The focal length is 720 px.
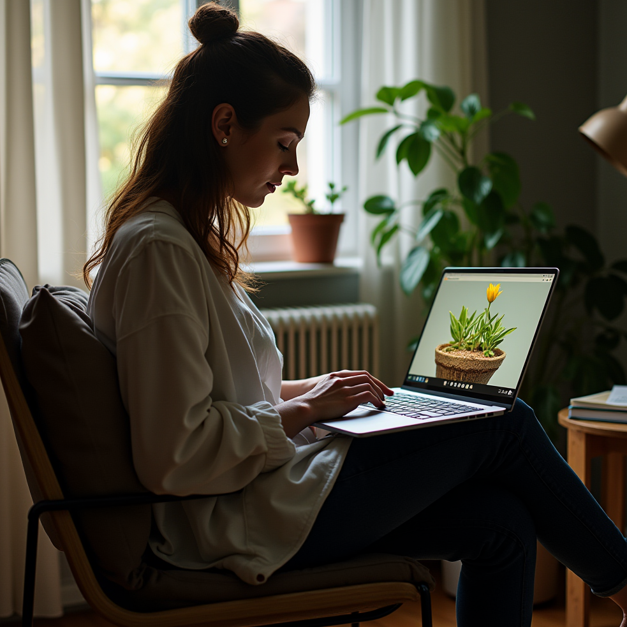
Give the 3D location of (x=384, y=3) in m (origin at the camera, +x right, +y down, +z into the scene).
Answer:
(0.22, -0.98, 2.27)

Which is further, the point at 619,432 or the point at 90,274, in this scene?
the point at 90,274

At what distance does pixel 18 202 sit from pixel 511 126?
66.3 inches

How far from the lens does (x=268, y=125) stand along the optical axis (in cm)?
114

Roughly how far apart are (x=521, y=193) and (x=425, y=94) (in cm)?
57

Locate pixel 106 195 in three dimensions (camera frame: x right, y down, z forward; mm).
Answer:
(-592, -337, 2053)

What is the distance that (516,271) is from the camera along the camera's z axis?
4.28 ft

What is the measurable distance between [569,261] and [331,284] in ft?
2.47

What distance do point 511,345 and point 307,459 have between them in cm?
41

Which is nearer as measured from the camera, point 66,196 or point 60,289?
point 60,289

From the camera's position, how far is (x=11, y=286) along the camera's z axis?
1.06m

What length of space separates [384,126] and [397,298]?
555 millimetres

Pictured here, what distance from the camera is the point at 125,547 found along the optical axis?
0.98 meters

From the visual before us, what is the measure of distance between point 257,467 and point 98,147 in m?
1.25

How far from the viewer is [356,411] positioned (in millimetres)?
1180

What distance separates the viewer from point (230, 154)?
114 centimetres

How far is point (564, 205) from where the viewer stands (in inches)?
105

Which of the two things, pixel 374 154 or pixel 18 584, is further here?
pixel 374 154

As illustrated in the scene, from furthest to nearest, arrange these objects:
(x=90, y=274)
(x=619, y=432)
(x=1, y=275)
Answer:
(x=90, y=274)
(x=619, y=432)
(x=1, y=275)

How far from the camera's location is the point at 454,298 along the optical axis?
1.40m

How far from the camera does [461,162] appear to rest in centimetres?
217

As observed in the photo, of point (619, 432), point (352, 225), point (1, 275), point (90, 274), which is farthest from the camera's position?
point (352, 225)

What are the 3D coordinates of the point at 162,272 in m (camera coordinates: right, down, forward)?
(-0.20, -0.05, 0.95)
